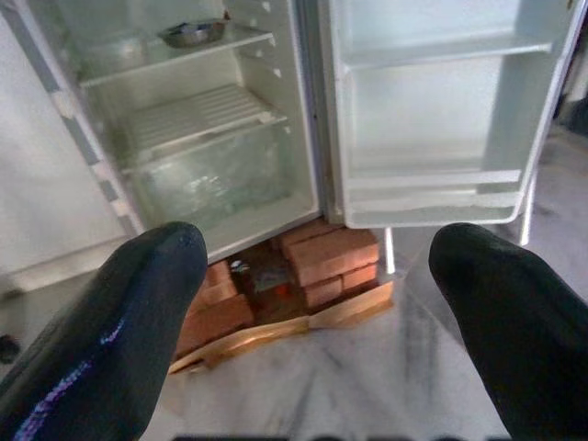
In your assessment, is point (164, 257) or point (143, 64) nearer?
point (164, 257)

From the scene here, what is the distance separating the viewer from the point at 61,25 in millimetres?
719

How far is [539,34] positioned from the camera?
22.86 inches

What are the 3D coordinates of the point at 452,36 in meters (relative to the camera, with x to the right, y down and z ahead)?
(0.254, -0.298, 0.612)

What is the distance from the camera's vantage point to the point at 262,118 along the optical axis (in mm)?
829

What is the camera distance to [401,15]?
1.976ft

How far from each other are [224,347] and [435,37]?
0.78 meters

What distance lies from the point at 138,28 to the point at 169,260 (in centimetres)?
93.7

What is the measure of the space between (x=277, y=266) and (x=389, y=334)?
0.36m

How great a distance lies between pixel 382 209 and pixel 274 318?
0.41m

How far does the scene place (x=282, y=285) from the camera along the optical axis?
1060mm

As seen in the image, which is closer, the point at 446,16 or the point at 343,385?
the point at 446,16

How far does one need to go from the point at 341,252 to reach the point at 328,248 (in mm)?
32

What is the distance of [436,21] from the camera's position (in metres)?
0.60

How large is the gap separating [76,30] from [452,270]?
0.97 m

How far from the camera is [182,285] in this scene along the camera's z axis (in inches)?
3.38

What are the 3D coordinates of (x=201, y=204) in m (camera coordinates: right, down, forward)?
(-0.229, -0.033, 0.899)

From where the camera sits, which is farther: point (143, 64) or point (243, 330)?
point (243, 330)

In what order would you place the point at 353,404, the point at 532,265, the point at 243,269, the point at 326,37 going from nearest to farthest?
the point at 532,265 < the point at 326,37 < the point at 353,404 < the point at 243,269

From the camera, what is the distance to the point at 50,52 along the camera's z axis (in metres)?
0.53

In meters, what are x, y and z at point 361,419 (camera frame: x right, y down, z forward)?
(0.134, 0.420, 0.779)

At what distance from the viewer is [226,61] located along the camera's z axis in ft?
3.19

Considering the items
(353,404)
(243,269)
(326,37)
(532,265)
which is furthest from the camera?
(243,269)
